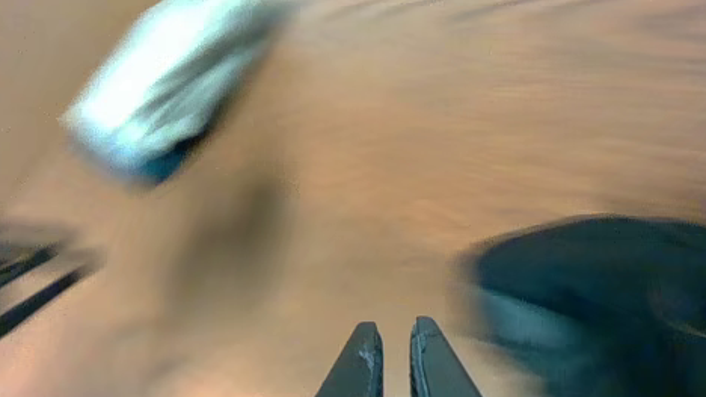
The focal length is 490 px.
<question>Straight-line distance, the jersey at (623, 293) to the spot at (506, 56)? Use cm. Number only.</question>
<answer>25</answer>
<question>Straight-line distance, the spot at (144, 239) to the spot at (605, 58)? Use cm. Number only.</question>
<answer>57</answer>
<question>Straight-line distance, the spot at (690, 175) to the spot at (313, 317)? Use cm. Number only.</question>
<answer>32</answer>
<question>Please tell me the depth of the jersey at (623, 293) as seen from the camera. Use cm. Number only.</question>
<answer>30</answer>
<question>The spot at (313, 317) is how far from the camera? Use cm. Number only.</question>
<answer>44</answer>
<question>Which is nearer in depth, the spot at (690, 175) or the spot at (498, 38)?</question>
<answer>spot at (690, 175)</answer>
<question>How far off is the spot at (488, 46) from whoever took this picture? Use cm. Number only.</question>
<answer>48</answer>
